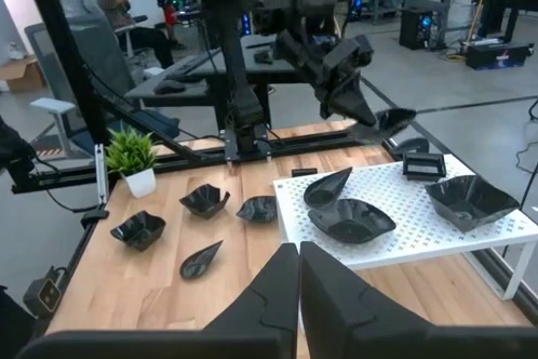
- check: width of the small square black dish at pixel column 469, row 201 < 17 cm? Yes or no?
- Yes
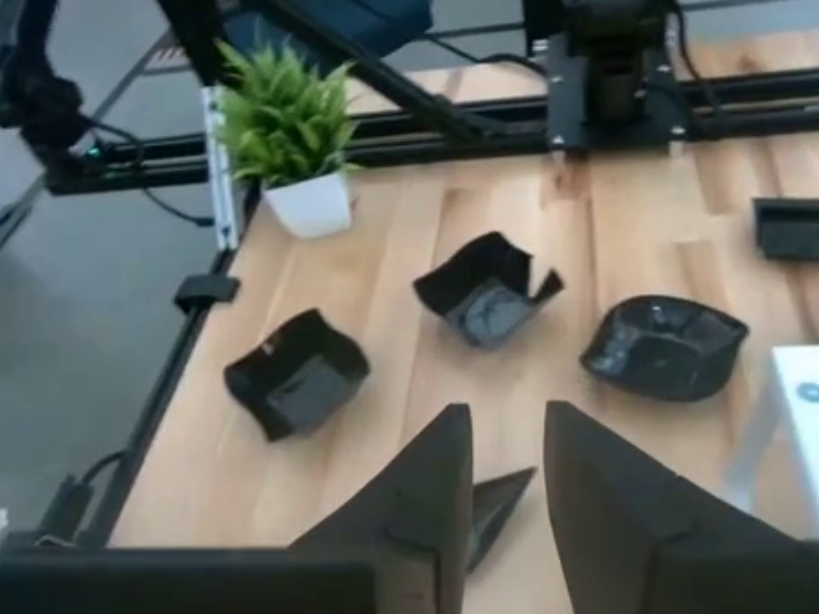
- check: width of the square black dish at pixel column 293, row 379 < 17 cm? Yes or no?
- Yes
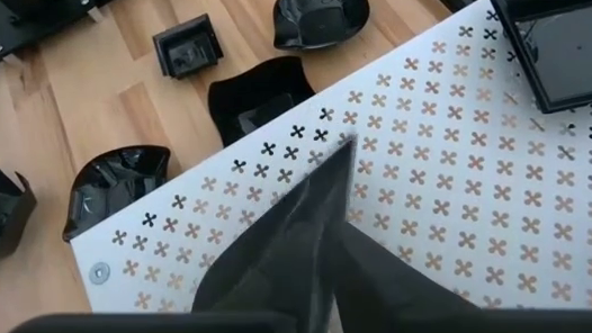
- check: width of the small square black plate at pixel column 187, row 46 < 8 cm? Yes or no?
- Yes
